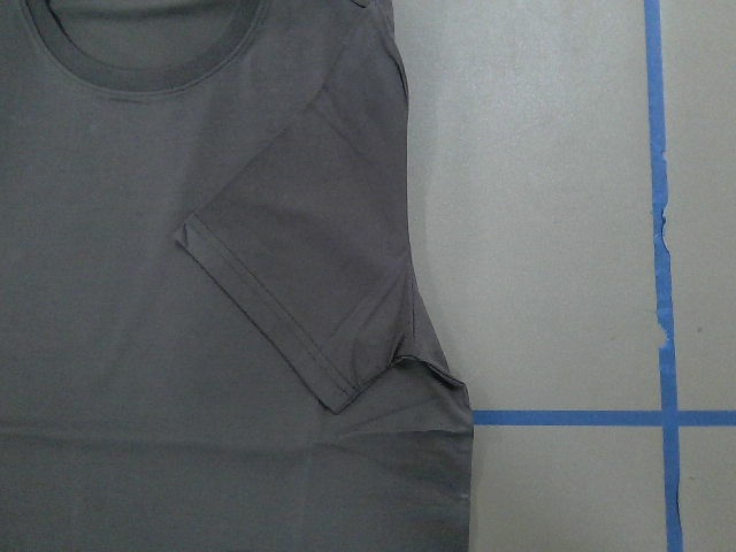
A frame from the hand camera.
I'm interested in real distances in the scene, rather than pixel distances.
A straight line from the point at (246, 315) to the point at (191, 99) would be 6.5 inches long.
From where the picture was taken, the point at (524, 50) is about 14.6 inches away.
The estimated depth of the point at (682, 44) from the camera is 14.2 inches.
